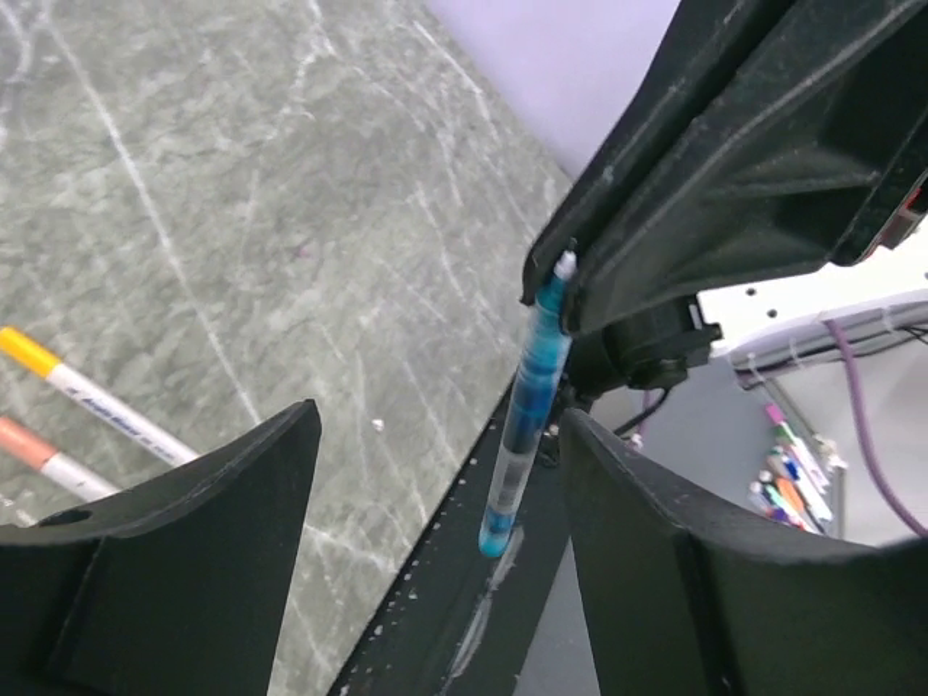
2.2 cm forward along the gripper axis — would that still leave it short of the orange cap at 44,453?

yes

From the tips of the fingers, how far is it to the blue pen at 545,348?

around 4.0 cm

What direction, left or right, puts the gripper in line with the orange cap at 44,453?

left

